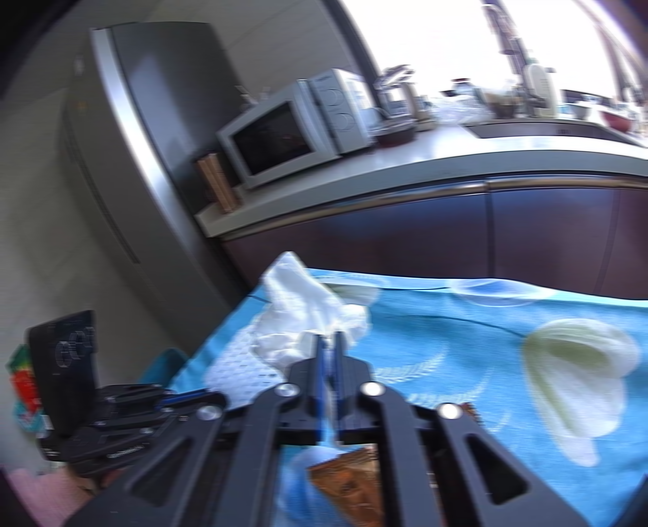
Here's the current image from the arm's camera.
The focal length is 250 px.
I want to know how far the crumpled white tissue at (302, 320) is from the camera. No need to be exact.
~15 cm
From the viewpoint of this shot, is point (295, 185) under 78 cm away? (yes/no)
Yes
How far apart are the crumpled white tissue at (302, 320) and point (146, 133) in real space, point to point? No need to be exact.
~79 cm
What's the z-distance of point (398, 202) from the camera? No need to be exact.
~45 cm
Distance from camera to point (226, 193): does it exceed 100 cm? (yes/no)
No
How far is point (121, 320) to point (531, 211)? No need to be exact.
~184 cm
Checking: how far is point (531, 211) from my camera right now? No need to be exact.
~34 cm
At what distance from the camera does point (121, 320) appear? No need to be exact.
~112 cm
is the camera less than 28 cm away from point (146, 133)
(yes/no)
No
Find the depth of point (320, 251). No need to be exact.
~61 cm
